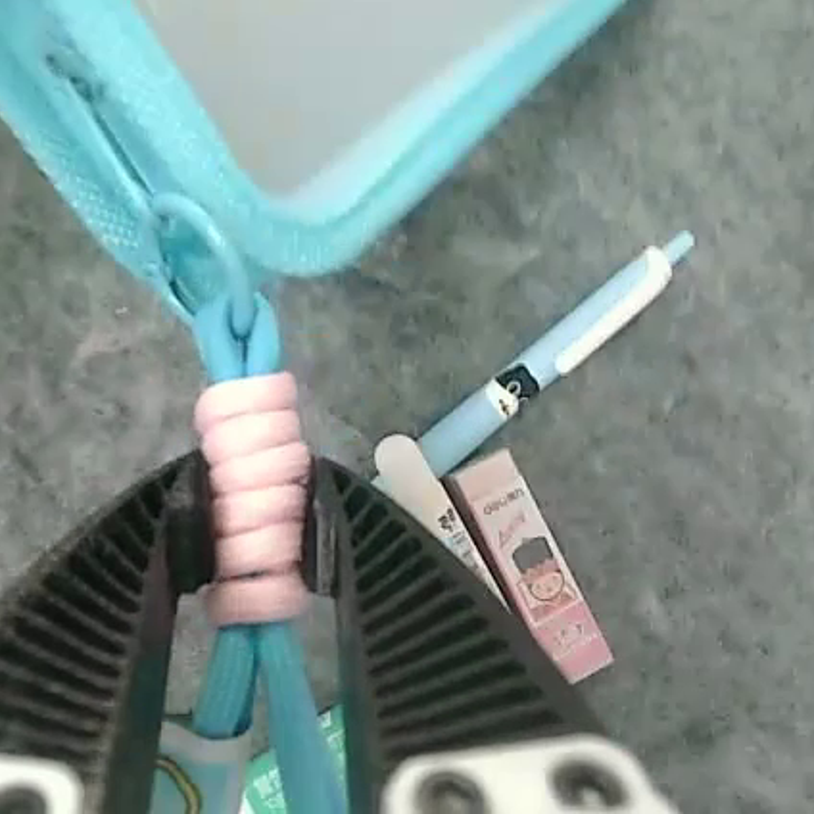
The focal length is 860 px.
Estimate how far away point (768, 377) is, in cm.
24.9
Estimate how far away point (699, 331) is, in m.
0.247
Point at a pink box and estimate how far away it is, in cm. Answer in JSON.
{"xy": [494, 498], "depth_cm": 21.3}
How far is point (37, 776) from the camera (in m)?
0.073
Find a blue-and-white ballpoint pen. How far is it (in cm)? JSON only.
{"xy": [638, 285], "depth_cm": 23.5}
